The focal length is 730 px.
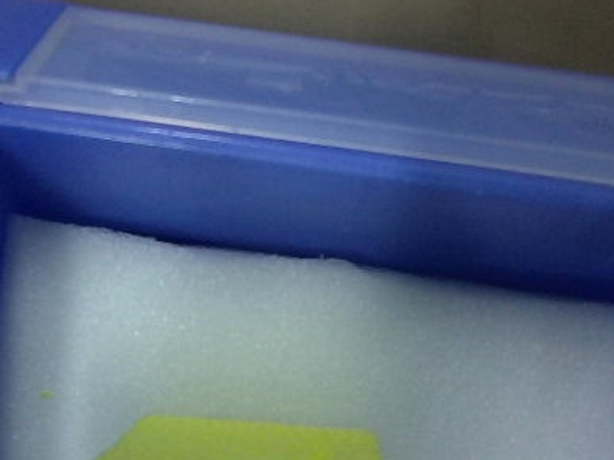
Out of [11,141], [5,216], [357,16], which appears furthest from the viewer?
[357,16]

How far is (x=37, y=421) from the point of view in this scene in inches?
7.20

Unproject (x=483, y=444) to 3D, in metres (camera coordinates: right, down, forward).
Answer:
(0.045, 0.055, 0.190)

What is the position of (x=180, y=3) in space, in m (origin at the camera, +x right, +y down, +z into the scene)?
(-0.037, -0.065, 0.217)

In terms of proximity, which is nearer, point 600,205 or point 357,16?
point 600,205

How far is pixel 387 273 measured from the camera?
0.190 meters

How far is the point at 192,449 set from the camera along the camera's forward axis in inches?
6.16

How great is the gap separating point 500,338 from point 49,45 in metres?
0.130

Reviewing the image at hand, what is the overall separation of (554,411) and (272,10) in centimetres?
13.5

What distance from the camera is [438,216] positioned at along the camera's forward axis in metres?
0.168

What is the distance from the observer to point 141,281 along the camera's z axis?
0.185 meters

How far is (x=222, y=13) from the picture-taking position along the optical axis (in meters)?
0.217

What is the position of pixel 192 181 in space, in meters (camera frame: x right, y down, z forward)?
(-0.026, -0.011, 0.165)

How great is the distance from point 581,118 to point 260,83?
0.237 feet

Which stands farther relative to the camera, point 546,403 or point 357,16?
point 357,16

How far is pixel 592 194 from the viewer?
0.517ft

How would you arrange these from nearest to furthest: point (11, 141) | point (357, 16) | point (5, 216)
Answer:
point (11, 141)
point (5, 216)
point (357, 16)

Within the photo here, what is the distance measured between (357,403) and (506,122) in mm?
77

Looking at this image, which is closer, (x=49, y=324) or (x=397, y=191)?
(x=397, y=191)

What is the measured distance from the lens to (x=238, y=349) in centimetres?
18.6

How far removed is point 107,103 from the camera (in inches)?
6.00

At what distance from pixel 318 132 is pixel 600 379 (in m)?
0.100
